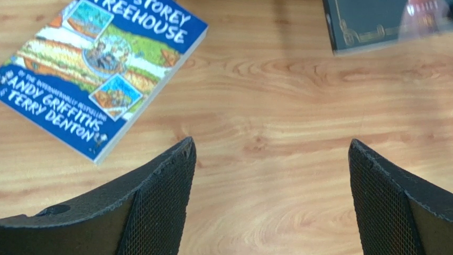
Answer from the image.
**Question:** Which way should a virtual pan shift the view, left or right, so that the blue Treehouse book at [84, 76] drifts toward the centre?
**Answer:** Left.

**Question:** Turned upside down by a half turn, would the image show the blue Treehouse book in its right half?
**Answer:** Yes.

